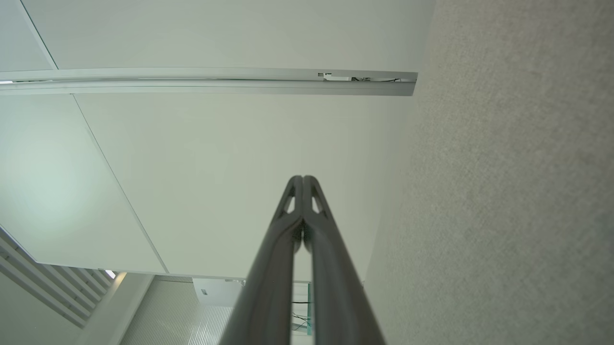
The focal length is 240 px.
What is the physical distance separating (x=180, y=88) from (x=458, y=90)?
0.71 meters

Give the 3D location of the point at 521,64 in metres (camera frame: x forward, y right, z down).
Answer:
(0.155, 0.147, -0.071)

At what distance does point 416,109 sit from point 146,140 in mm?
851

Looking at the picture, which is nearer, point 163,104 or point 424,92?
point 424,92

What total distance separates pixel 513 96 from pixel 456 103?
2.78 inches

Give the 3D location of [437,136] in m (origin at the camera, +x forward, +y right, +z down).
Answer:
(0.268, 0.150, -0.037)

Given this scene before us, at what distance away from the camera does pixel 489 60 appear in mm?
186

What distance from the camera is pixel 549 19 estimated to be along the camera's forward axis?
0.13m

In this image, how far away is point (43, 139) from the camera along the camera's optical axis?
0.84m

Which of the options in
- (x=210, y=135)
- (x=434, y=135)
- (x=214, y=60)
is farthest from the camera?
(x=210, y=135)

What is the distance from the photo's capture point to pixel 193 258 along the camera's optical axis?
1.16m

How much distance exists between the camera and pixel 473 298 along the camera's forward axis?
194 mm

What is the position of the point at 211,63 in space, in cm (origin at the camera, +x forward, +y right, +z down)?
(64.6, -26.1, -29.2)

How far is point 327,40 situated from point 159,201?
34.78 inches

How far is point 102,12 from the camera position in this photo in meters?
0.59

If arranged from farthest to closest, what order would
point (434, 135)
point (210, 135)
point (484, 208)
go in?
point (210, 135) > point (434, 135) > point (484, 208)

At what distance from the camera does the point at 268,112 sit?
0.71 m

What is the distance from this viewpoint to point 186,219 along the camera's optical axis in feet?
3.31

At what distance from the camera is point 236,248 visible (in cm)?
109.1

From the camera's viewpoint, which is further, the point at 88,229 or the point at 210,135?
the point at 88,229

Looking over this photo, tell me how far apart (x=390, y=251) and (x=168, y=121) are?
751 mm

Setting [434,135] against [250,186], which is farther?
[250,186]

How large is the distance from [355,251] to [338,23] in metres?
0.87
